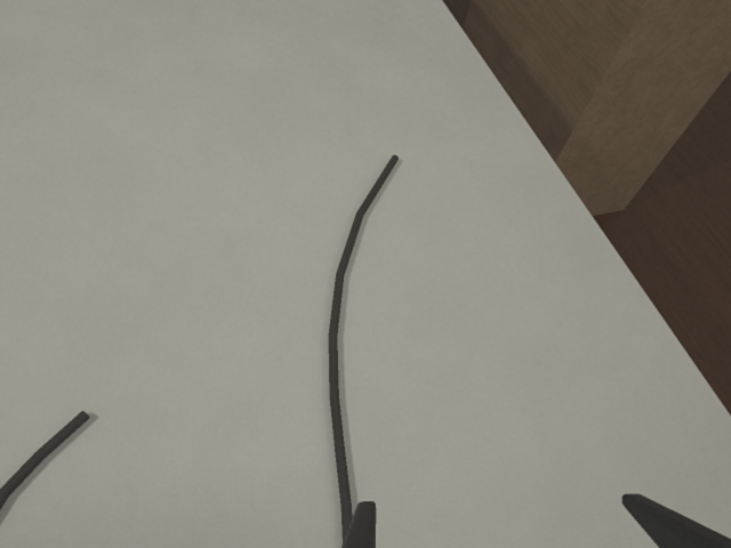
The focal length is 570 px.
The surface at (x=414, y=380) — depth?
27.3 cm
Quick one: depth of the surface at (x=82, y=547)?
21.4 cm
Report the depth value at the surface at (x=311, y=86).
38.9 cm
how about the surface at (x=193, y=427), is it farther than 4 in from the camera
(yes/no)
yes
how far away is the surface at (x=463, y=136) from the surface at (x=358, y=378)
19.3 cm
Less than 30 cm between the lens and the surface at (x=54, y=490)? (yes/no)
yes
